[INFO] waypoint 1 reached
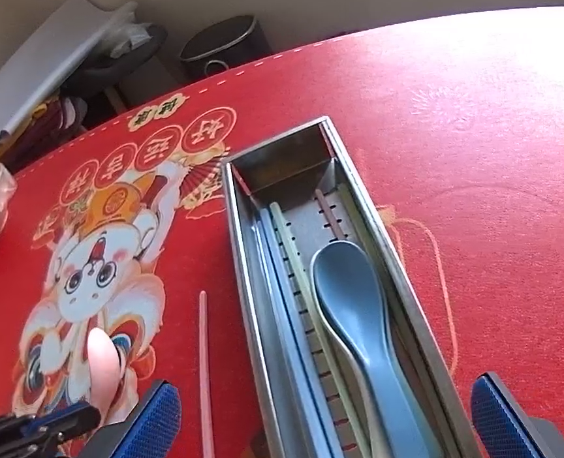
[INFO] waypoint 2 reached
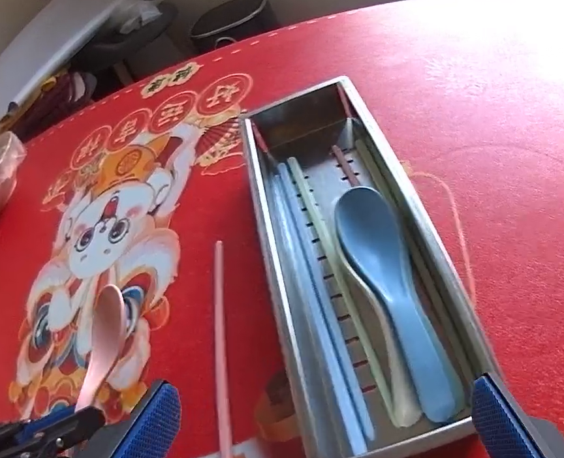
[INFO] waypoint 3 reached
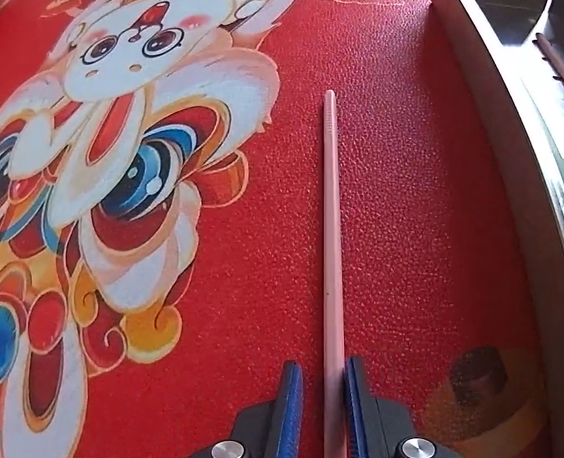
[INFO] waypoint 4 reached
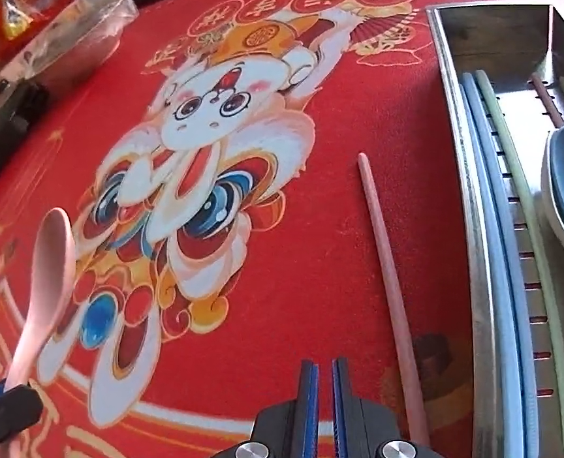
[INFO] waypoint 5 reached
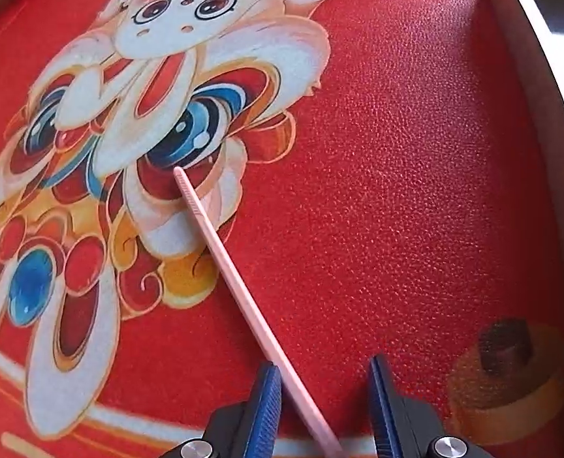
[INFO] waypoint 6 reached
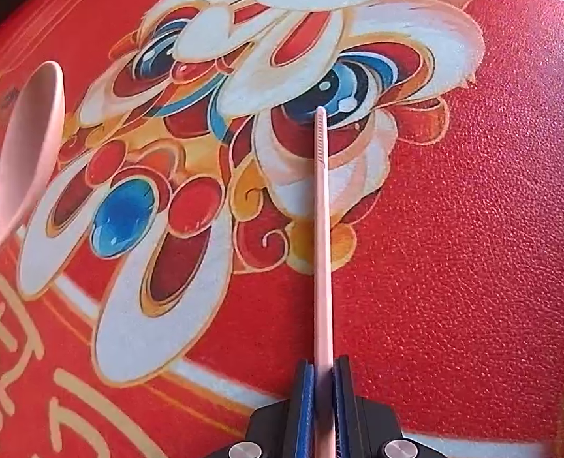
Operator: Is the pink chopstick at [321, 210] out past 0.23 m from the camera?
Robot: no
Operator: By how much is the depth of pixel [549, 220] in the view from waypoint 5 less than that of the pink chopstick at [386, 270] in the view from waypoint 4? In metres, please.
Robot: 0.056 m
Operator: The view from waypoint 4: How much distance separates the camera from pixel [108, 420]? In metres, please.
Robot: 0.199 m
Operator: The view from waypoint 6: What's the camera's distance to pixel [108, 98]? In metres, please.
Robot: 0.210 m
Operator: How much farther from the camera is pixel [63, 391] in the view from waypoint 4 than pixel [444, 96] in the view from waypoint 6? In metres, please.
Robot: 0.071 m
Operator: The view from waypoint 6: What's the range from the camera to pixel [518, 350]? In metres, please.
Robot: 0.108 m
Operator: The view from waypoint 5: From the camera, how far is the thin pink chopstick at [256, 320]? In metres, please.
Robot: 0.133 m
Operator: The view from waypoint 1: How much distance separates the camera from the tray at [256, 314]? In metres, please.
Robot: 0.230 m
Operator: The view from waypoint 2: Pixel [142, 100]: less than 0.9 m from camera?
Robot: yes
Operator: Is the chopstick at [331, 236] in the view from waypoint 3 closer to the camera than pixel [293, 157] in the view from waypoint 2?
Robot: yes
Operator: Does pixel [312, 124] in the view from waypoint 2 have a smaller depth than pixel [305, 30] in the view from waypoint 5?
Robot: no
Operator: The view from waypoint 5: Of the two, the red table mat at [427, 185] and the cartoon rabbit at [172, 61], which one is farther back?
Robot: the cartoon rabbit
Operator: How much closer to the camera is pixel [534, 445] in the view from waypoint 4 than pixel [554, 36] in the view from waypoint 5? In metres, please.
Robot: 0.049 m
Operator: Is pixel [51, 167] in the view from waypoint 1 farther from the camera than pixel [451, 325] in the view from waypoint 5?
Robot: yes
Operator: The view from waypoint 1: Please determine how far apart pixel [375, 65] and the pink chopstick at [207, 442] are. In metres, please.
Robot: 0.400 m
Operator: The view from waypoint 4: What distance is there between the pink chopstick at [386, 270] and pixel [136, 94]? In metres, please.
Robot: 0.347 m
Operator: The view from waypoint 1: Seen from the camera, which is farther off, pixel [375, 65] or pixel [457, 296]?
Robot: pixel [375, 65]
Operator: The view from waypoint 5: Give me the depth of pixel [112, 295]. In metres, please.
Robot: 0.153 m
